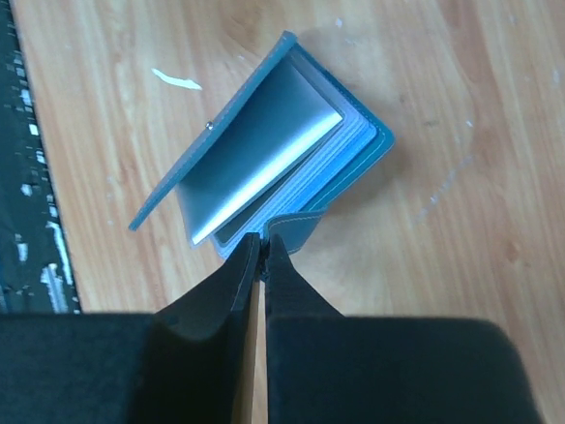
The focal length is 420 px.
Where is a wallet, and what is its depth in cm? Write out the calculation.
Location: (293, 140)
Endpoints: (210, 239), (342, 84)
Size in the image = sqrt((342 - 210)^2 + (239 - 84)^2) = 204 px
Physical size: about 9.8 cm
Distance = focal length * physical size / size in the image = 420 * 9.8 / 204 = 20.2 cm
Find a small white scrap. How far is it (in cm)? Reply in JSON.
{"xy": [182, 82], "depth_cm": 24.5}
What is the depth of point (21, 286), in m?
0.295
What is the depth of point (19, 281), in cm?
29.5
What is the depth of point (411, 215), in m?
0.208
